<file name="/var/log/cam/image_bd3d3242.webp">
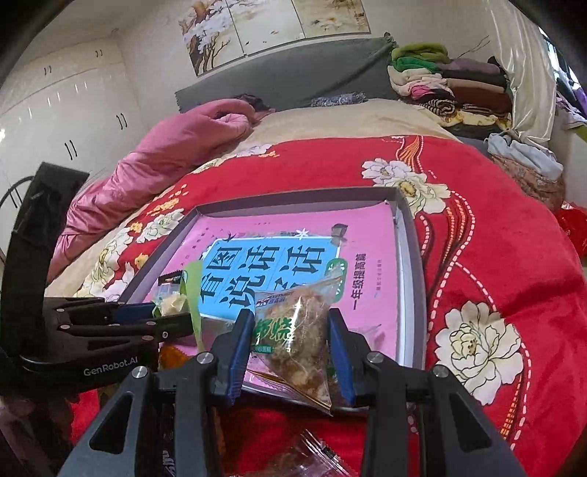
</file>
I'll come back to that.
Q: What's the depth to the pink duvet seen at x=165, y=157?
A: 63.6 cm.
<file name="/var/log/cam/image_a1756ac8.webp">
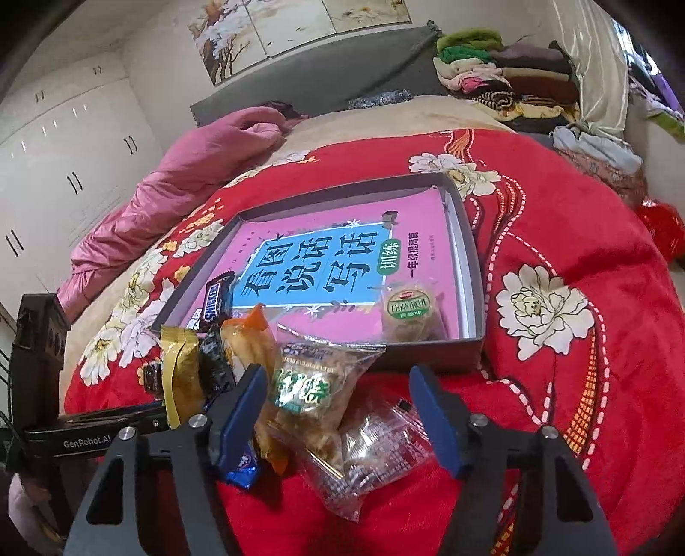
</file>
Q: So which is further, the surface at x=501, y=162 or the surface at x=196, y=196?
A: The surface at x=196, y=196.
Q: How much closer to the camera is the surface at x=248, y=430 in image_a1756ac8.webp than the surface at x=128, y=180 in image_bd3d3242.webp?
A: 50.0 cm.
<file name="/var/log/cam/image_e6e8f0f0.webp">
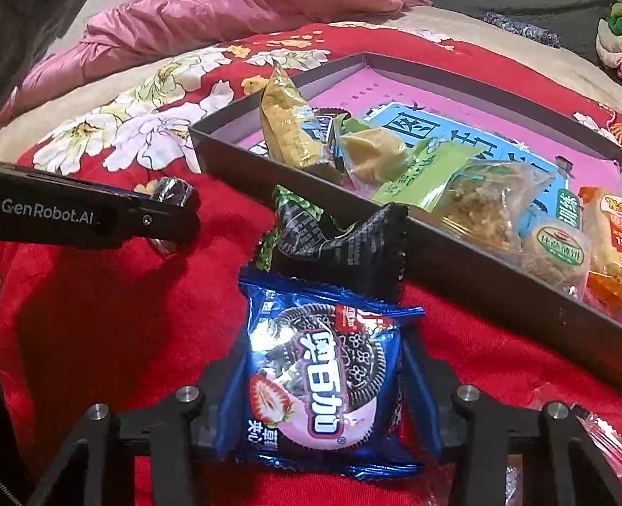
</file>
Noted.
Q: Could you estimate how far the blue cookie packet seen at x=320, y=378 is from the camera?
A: 9.2 cm.
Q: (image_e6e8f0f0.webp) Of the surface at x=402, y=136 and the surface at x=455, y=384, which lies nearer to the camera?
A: The surface at x=455, y=384.
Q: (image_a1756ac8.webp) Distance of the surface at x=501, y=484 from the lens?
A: 4.3 cm.
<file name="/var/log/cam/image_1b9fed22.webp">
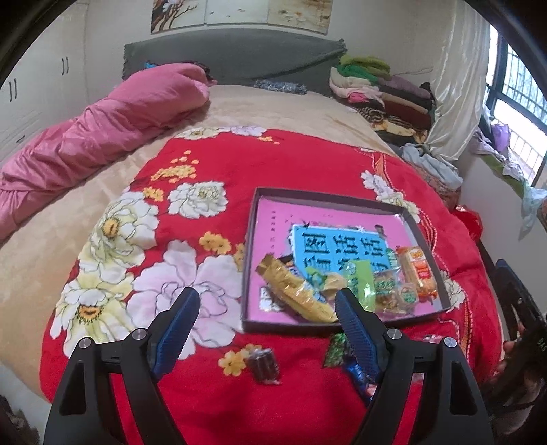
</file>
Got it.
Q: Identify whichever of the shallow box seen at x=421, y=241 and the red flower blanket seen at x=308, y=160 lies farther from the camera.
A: The red flower blanket.
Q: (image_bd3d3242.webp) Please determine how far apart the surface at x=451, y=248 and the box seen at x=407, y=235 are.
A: 4.7 cm.
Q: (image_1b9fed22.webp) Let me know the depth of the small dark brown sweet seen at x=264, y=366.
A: 17.2 cm.
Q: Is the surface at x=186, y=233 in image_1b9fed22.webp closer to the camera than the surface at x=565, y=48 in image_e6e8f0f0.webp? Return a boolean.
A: True
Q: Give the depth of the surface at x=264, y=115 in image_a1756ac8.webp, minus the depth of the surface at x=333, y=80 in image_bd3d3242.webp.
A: -32.6 cm.
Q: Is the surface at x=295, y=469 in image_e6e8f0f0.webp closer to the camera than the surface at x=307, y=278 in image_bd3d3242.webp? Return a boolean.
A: True
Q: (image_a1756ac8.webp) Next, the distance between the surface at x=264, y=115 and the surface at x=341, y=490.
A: 148.4 cm.
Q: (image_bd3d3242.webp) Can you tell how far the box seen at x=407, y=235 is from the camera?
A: 18.8 cm.
